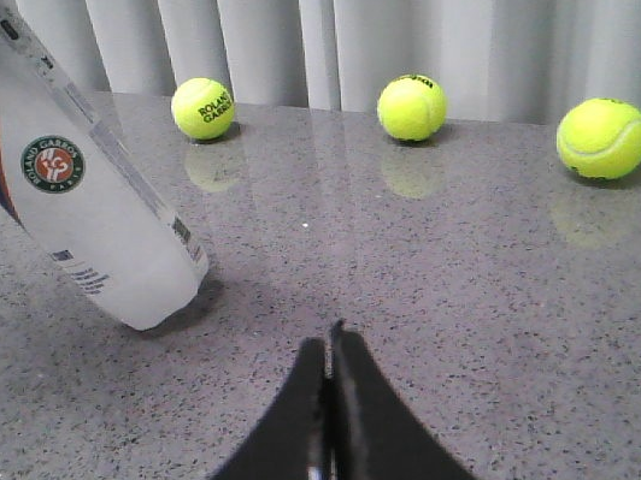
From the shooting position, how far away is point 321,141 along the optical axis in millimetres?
631

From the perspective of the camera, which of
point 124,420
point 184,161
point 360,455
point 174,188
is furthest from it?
point 184,161

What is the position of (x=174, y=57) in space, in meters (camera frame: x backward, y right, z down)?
(-0.797, -0.198, -0.248)

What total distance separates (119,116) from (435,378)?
59.0 cm

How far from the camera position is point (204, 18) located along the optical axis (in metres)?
0.747

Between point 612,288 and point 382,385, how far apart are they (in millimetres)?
331

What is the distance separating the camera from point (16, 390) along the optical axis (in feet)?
1.134

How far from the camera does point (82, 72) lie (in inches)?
35.83

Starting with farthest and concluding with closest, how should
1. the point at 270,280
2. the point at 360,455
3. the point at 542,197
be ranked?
1. the point at 542,197
2. the point at 270,280
3. the point at 360,455

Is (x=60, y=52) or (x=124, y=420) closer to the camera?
(x=124, y=420)

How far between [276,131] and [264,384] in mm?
394

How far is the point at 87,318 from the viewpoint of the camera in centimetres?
39.6

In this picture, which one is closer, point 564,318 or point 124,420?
point 124,420

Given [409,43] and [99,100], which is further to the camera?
[99,100]

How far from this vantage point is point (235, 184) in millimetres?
555

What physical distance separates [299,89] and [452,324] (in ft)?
1.540

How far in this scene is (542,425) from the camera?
291 millimetres

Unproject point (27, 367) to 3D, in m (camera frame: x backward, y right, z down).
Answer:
(-0.361, -0.175, 0.076)

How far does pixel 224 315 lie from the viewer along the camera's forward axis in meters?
0.385

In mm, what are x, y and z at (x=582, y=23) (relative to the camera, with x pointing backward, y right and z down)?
(-574, 255, -211)

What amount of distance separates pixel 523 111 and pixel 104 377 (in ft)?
1.611

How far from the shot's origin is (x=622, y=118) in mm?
464

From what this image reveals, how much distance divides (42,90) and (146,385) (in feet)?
0.546
